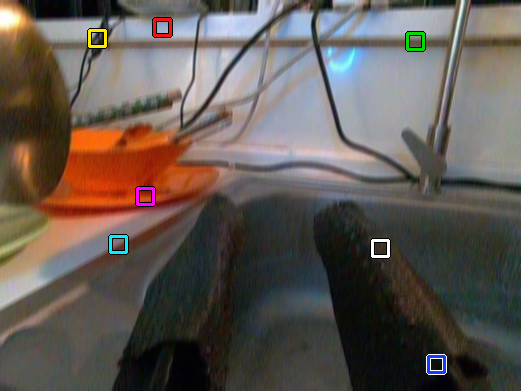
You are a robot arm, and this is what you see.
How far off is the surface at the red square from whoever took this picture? Approximately 52 cm
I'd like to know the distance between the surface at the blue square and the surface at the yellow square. Approximately 66 cm
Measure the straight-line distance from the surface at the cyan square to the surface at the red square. Approximately 42 cm
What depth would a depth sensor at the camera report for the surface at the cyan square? Approximately 24 cm
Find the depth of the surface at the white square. Approximately 7 cm
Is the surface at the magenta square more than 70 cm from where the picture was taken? Nope
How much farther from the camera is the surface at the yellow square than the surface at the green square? Approximately 12 cm
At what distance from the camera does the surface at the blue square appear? Approximately 6 cm
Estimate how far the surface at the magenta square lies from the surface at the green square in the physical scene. Approximately 40 cm
